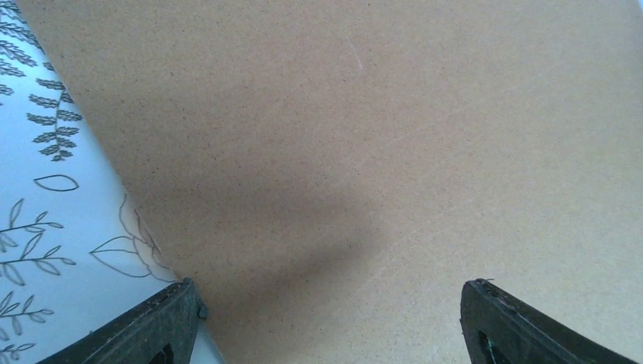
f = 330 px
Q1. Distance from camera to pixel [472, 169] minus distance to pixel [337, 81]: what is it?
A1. 0.9 in.

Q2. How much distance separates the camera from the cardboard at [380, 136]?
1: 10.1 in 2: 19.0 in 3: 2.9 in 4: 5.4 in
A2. 4: 5.4 in

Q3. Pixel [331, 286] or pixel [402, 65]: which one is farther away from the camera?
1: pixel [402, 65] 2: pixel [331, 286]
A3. 1: pixel [402, 65]

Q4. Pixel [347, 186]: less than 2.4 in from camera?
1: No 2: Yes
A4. 1: No

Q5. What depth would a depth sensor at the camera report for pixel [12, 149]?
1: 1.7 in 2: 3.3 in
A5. 2: 3.3 in

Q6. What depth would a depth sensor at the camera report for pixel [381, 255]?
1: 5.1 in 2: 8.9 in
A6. 1: 5.1 in

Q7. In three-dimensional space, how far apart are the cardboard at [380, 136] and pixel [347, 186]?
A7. 1.1 in.

